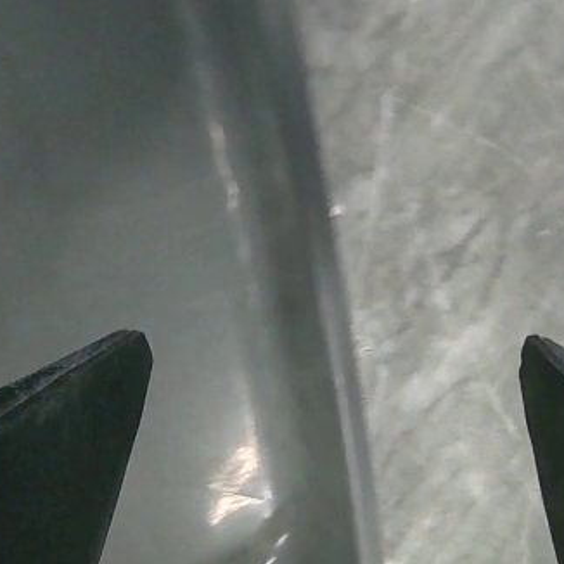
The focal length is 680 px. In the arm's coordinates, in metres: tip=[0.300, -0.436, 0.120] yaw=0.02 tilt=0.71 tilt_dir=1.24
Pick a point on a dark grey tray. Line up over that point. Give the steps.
Dark grey tray: pixel (63, 146)
Spot straight below the gripper: (286, 261)
Offset right in the picture ≈ -0.074 m
Offset up in the picture ≈ 0.043 m
Picture right, in the arm's axes = (cos(yaw), sin(yaw)) = (cos(0.02), sin(0.02)) = (1.000, 0.020)
Picture up, in the arm's axes = (-sin(yaw), cos(yaw)) = (-0.020, 1.000)
Move = offset right × picture right + offset up × picture up = -0.074 × (1.000, 0.020) + 0.043 × (-0.020, 1.000) = (-0.075, 0.042) m
New position = tip + move = (0.300, -0.436) + (-0.075, 0.042) = (0.225, -0.394) m
Distance to move = √((-0.075)² + 0.042²) = 0.086 m
Lined up to begin with (within 0.02 m)? 0.086 ≥ 0.02, so no
